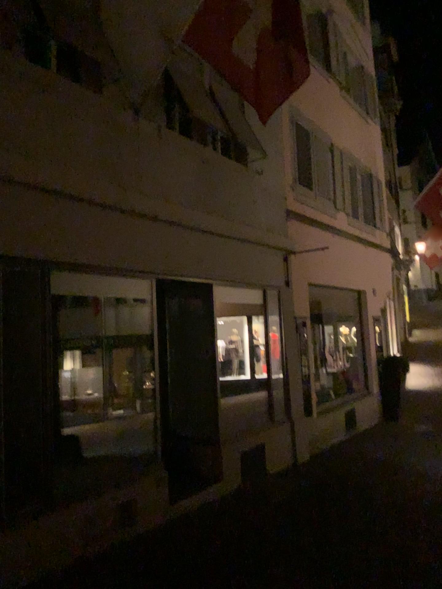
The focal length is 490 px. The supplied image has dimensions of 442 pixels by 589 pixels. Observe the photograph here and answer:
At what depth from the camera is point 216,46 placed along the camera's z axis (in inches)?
169

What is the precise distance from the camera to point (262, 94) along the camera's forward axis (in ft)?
12.8

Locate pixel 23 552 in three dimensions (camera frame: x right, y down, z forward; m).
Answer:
(-1.37, 1.84, 3.41)

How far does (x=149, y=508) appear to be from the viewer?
449 centimetres

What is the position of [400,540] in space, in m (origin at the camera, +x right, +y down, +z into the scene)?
(1.56, 2.19, 4.25)

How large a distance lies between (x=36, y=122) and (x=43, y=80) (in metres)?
0.40

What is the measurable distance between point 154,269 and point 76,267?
3.07 feet

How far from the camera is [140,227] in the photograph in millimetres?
4727

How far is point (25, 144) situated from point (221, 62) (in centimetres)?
182

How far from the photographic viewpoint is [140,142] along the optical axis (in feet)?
16.0

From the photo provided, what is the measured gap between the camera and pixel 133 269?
15.2ft

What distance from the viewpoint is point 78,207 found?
4.12 meters

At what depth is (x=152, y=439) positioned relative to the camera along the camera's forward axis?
4.67 m

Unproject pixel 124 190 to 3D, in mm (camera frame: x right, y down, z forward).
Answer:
(-897, -911, 4594)

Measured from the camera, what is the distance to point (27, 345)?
362cm

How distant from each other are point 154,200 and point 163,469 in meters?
2.62
